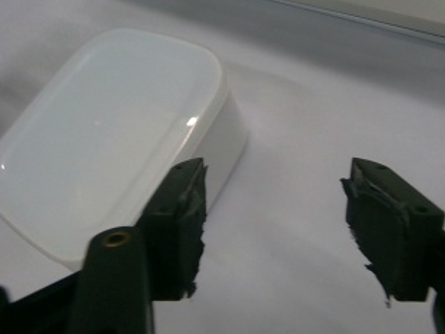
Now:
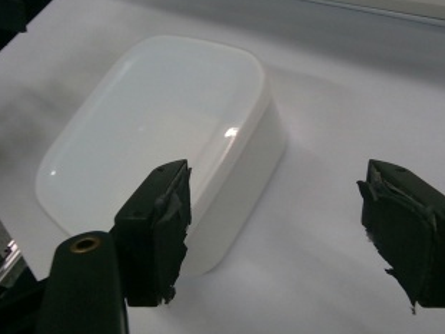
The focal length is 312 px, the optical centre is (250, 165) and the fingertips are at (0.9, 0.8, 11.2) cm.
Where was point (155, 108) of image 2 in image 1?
[113, 101]
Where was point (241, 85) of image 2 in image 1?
[198, 80]
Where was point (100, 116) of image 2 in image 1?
[56, 108]
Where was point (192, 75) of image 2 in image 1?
[151, 69]
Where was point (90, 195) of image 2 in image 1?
[43, 191]
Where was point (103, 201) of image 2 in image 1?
[60, 198]
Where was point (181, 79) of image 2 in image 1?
[140, 73]
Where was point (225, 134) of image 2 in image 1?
[181, 129]
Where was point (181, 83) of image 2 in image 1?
[140, 77]
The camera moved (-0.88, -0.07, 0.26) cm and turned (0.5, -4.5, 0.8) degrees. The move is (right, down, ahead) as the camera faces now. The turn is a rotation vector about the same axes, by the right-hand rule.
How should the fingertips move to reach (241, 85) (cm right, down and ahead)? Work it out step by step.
Same point in image 1: (198, 80)
Lens distortion: small
Without the rotation = (198, 80) rotated by (-0.5, 4.5, -0.8) degrees = (222, 84)
Shift in x = 222 − 241 = -19 px
Pixels from centre = 222 − 250 = -28 px
Depth = (focal length × move right − pixels from centre × move ahead) / shift = (312 × (-0.88) − (-28) × 0.26) / (-19) = (-274.56 − (-7.28)) / (-19) = -267.28 / (-19) = 14.1 cm
Right of the camera = (x − centre x) × depth / focal length = (241 − 250) × 14.1 / 312 = -0.4 cm
Down from the camera = (y − centre y) × depth / focal length = (85 − 165) × 14.1 / 312 = -3.6 cm
From the fingertips = (right, down, depth) − fingertips = (-0.4, -3.6, 14.1) − (0.9, 0.8, 11.2) = (-1.3, -4.4, 2.9) cm
If I closed now, would that point be between the fingertips? no
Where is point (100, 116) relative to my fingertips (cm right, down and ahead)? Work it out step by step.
Same point in image 1: (56, 108)
Lens distortion: small, but the point shifts too little to triangulate reliably
Depth by eye ≈ 17.8 cm
Right of the camera = (x − centre x) × depth / focal length = (100 − 250) × 17.8 / 312 = -8.6 cm
Down from the camera = (y − centre y) × depth / focal length = (116 − 165) × 17.8 / 312 = -2.8 cm
From the fingertips = (right, down, depth) − fingertips = (-8.6, -2.8, 17.8) − (0.9, 0.8, 11.2) = (-9.5, -3.6, 6.6) cm
If I closed now, would that point be between the fingertips? no
